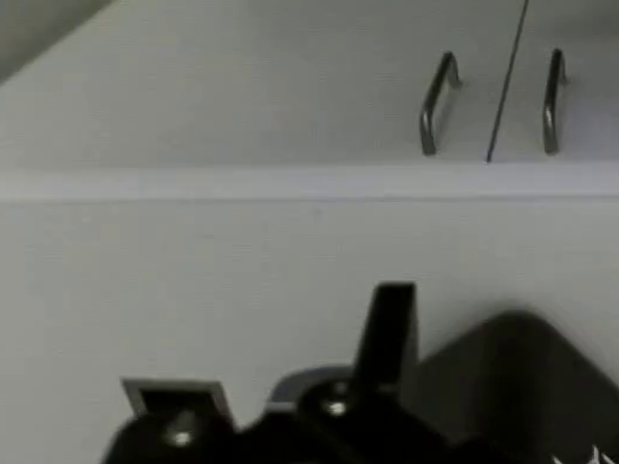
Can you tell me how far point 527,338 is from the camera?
0.46 meters

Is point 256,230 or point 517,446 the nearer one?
point 517,446

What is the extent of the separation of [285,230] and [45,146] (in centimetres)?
21.2

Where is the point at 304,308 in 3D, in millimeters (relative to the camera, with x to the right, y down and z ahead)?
(-2, 46, 533)

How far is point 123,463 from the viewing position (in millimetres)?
107

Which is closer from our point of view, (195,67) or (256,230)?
(256,230)

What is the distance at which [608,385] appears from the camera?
0.49 metres

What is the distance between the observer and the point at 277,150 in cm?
56.1

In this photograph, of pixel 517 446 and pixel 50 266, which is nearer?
pixel 517 446

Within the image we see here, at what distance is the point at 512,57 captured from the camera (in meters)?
0.62

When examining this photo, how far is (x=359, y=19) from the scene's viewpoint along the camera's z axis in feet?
2.44

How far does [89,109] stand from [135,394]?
0.688ft

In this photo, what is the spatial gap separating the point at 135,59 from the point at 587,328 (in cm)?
44.1

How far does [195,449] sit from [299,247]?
39.8 cm

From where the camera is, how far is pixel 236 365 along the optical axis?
1.894 feet

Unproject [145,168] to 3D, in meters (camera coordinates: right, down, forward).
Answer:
(-0.096, -0.039, 0.554)

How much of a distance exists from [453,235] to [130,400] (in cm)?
27.3

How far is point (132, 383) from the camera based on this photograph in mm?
612

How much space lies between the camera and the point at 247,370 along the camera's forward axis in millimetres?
577

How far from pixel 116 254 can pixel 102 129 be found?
0.421 ft

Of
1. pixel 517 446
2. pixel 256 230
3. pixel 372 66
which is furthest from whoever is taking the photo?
pixel 372 66

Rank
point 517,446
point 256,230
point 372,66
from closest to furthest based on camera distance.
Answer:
1. point 517,446
2. point 256,230
3. point 372,66

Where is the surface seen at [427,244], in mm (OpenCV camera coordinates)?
(65, 7, 479)
